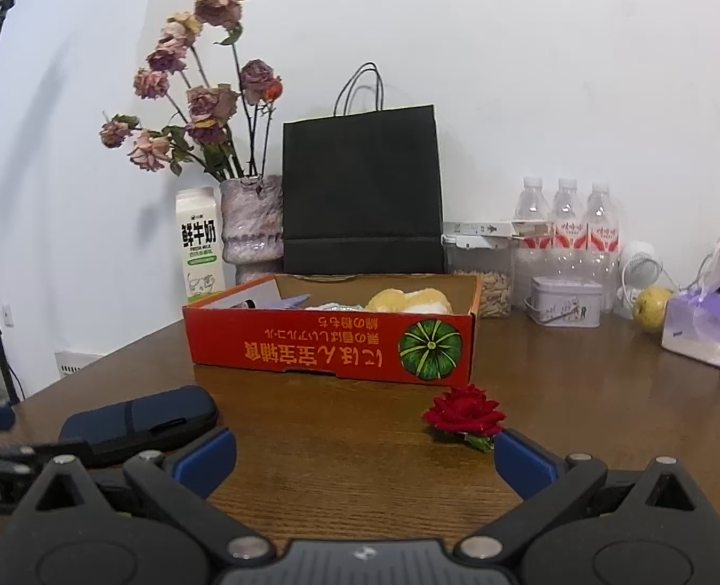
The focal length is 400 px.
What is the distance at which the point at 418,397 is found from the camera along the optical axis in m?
0.343

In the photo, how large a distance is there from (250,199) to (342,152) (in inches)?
6.67

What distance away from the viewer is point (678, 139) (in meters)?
0.524

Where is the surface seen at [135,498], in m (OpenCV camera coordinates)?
(-0.051, 0.044, 0.069)

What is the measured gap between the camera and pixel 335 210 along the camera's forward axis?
24.17 inches

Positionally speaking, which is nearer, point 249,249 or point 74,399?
point 74,399

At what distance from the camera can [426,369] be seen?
362 mm

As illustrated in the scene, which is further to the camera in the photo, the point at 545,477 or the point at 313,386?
the point at 313,386

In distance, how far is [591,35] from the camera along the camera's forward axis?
529mm

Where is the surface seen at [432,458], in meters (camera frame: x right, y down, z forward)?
(0.050, 0.112, 0.249)

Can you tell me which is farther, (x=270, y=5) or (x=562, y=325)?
(x=270, y=5)

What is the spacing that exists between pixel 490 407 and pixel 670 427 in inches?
6.65

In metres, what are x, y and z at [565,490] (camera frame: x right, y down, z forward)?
(0.042, 0.040, 0.066)

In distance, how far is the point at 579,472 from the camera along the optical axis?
72 millimetres

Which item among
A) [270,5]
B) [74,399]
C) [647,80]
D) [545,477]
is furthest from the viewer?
[270,5]

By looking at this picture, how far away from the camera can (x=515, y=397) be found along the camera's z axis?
0.328 meters

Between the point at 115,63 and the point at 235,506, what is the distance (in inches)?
44.28

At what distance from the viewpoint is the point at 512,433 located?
120mm

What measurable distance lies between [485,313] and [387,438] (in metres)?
0.360

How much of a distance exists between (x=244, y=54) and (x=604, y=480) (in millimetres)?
896

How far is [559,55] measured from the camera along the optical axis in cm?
55.9

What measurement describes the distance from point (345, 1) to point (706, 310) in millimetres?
802

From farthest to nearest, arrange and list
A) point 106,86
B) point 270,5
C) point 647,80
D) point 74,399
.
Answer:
point 106,86 → point 270,5 → point 647,80 → point 74,399
